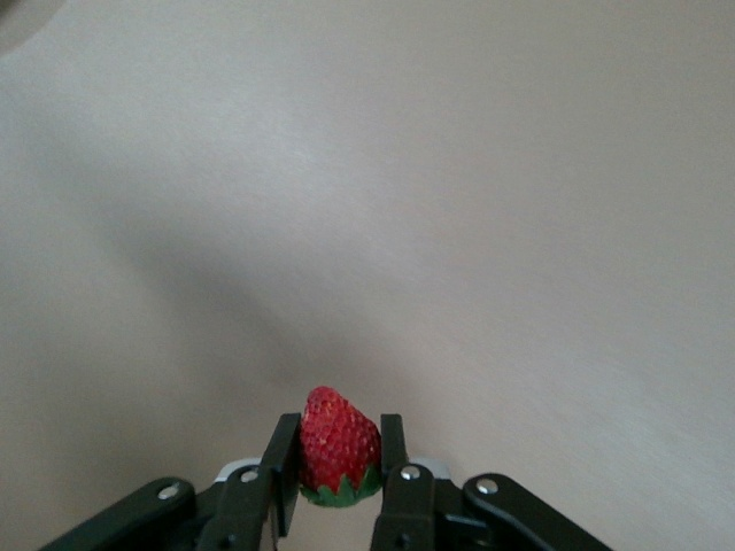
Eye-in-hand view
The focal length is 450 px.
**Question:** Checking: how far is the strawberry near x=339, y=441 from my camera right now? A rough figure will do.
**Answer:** ~136 mm

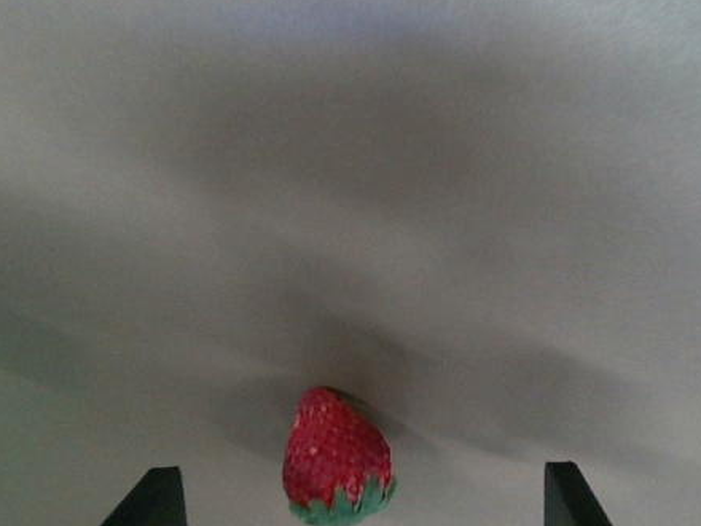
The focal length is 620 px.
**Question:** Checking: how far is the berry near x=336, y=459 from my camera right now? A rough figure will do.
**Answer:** ~160 mm

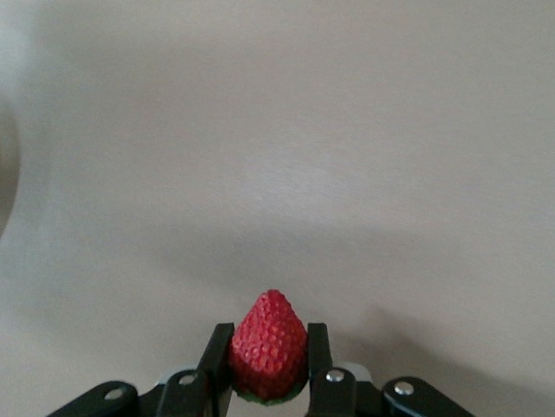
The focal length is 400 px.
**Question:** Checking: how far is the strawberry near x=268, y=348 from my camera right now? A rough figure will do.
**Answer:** ~137 mm

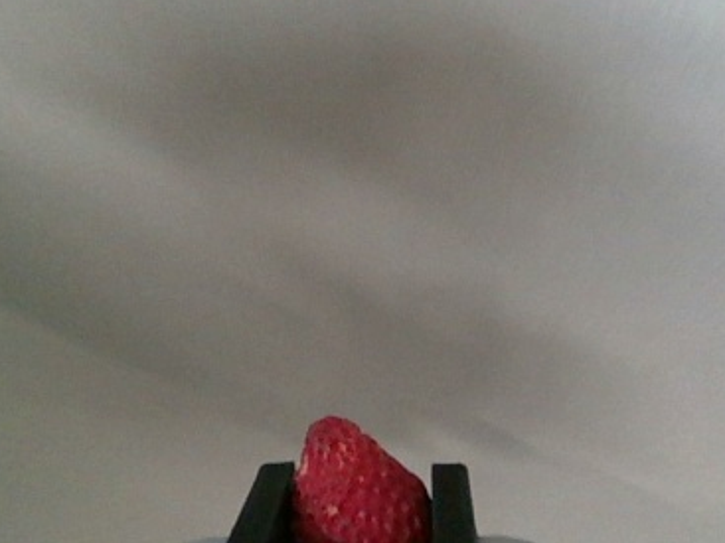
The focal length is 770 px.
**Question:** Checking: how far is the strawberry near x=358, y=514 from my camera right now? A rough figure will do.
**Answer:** ~134 mm

